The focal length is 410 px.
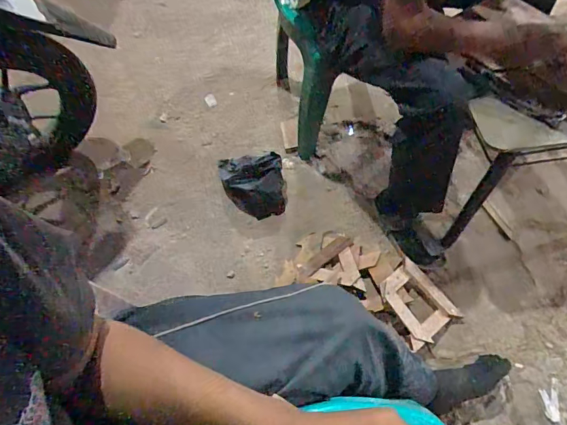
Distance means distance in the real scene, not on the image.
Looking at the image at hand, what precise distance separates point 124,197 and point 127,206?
1.38 inches

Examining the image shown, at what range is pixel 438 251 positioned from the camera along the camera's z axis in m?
1.089

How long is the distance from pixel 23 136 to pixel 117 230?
13.80 inches

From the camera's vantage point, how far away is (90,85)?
1.119 m

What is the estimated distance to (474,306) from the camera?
1.033 m

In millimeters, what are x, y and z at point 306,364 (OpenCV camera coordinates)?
(27, 179, 486)

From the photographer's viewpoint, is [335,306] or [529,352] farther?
[529,352]

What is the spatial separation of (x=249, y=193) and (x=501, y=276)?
709 millimetres

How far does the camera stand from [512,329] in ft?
3.292

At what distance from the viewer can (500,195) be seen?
1.165 m

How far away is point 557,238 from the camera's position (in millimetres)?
1110

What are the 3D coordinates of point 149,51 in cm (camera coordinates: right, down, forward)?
(-49.9, -60.3, 153.8)

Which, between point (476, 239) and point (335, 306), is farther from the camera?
point (476, 239)

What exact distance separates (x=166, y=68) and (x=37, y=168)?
1.938ft

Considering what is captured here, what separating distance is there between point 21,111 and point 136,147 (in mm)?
329

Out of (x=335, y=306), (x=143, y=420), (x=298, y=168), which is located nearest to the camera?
(x=143, y=420)

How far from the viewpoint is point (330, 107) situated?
4.425 ft

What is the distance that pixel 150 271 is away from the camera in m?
1.103

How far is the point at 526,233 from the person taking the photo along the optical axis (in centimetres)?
112.4

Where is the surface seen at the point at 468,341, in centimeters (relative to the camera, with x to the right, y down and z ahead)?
(44.6, 31.3, 99.5)

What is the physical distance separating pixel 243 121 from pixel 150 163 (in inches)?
13.65

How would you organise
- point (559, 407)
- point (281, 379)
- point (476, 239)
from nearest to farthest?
1. point (281, 379)
2. point (559, 407)
3. point (476, 239)

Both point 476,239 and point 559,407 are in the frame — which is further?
point 476,239
